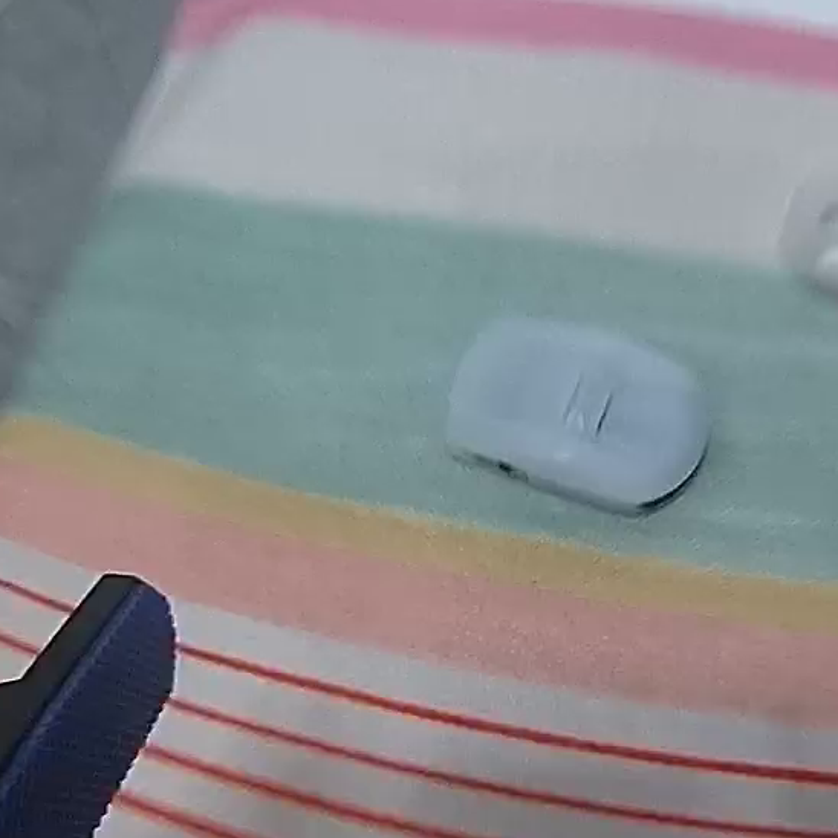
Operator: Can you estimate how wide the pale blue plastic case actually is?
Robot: Approximately 38 millimeters.
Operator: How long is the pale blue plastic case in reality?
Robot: Approximately 57 millimeters.
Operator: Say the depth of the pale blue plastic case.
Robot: Approximately 205 millimeters.
